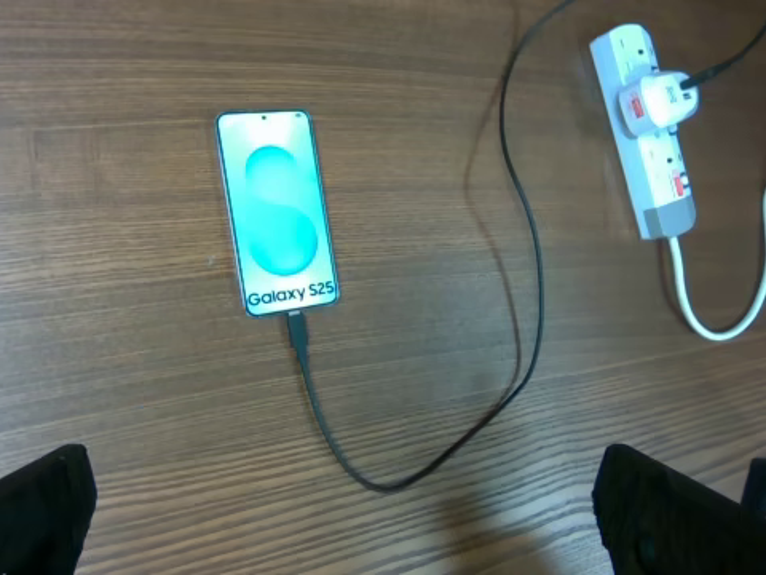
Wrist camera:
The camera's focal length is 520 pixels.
Before I go further, how long is the phone at <264, 138>?
1) 14.4 centimeters
2) 25.4 centimeters

1) 14.4 centimeters

Find the true width of the phone at <264, 138>.
1) 6.9 centimeters
2) 4.1 centimeters

1) 6.9 centimeters

What distance separates the phone at <264, 138> from the camera?
1) 24.2 centimeters
2) 37.3 centimeters

2) 37.3 centimeters

